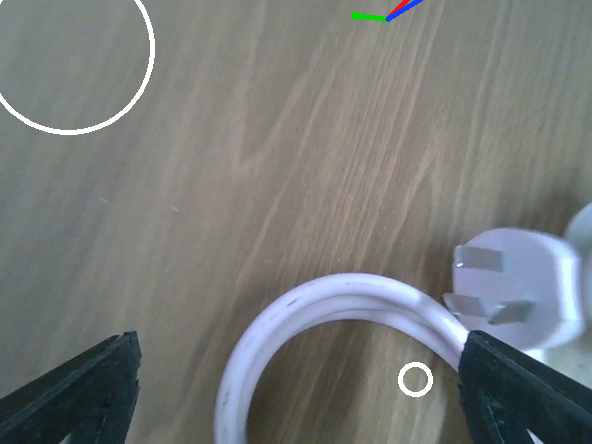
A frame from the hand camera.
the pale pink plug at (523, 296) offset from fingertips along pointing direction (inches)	0.3
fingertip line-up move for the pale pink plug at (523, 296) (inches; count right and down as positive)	[+2.4, -0.5]
